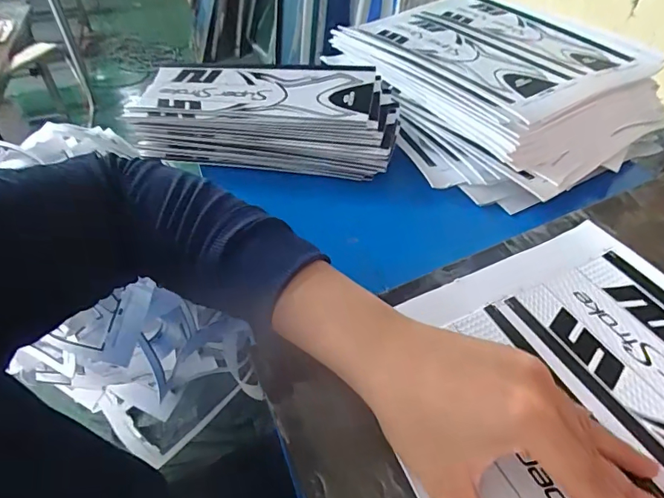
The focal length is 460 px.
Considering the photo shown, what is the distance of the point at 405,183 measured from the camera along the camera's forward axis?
48.2 centimetres

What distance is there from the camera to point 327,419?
28.2 cm

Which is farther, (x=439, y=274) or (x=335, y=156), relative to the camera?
(x=335, y=156)

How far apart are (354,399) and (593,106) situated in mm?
407

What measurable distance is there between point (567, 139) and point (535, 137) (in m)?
0.04

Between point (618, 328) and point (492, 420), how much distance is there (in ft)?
0.53

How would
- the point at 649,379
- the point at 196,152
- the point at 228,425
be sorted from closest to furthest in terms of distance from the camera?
the point at 649,379, the point at 196,152, the point at 228,425

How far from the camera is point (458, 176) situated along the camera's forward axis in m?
0.46

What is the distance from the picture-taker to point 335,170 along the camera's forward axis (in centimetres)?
48.4

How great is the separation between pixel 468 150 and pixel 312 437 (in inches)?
12.41

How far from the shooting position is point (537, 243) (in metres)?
0.38

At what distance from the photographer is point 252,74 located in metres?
0.55

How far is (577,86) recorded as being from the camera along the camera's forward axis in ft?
1.62

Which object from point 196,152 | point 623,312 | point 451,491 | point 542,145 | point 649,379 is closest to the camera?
point 451,491

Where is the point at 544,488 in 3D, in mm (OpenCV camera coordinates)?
(113, 127, 247)

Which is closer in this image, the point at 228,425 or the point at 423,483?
the point at 423,483

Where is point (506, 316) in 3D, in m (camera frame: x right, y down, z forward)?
(0.123, 0.047, 0.327)

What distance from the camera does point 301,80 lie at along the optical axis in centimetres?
53.4

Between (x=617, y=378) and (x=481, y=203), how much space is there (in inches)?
8.19

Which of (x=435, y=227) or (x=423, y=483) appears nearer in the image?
(x=423, y=483)

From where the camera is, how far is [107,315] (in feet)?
1.97

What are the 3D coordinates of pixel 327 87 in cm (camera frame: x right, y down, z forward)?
(-0.5, -18.1, 52.3)

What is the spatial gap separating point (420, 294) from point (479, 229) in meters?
0.15
